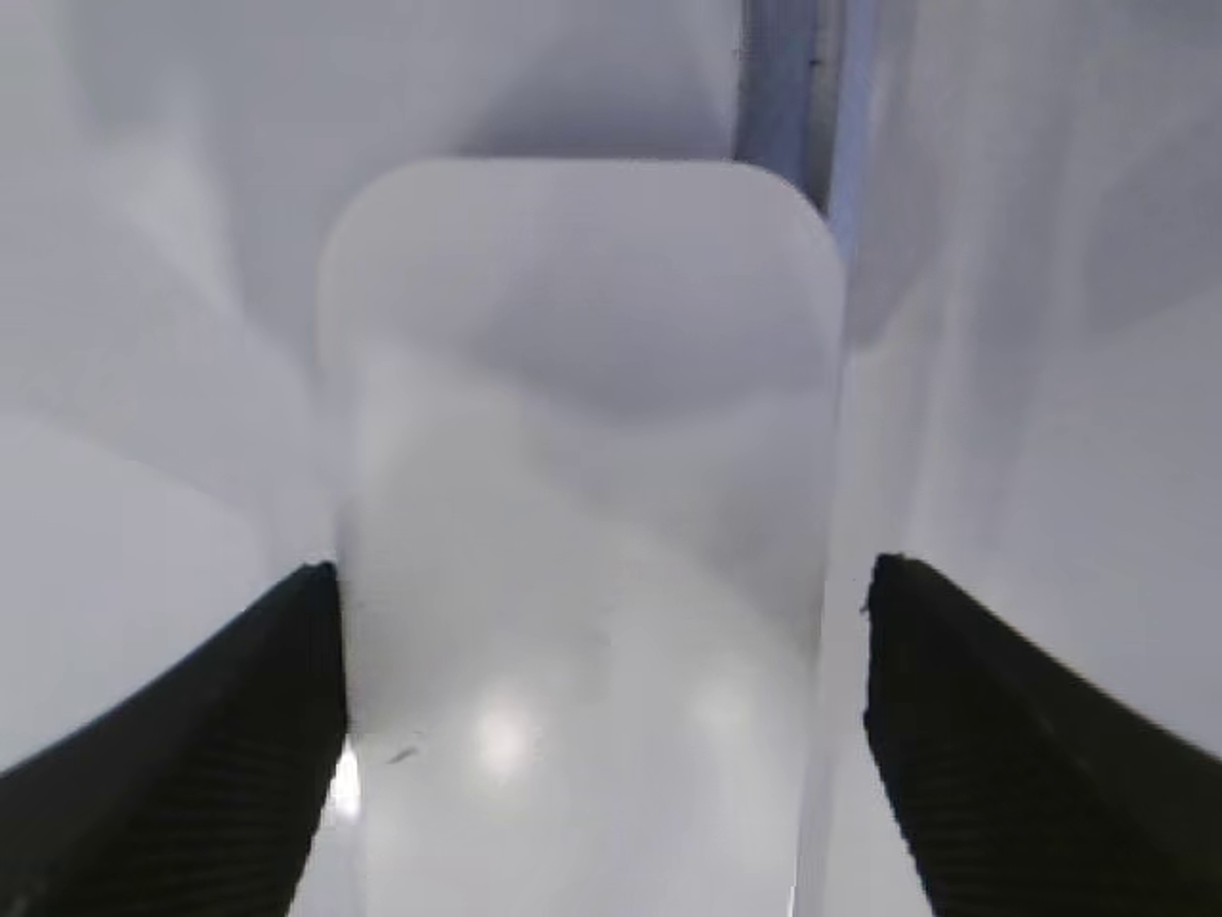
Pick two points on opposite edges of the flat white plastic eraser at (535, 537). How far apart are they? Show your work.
Physical span: about 5.9 cm
Edges: (342, 537), (825, 537)
Span in pixels = 825 - 342 = 483 px
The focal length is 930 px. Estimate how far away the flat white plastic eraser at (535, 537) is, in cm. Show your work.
Depth = focal length * physical span / span in pixels = 930 * 5.9 / 483 = 11.4 cm
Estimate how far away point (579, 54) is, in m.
0.132
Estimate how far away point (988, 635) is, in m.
0.096
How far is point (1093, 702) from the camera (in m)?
0.085
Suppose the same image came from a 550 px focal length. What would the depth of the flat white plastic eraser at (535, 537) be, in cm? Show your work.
Depth = focal length * physical span / span in pixels = 550 * 5.9 / 483 = 6.7 cm
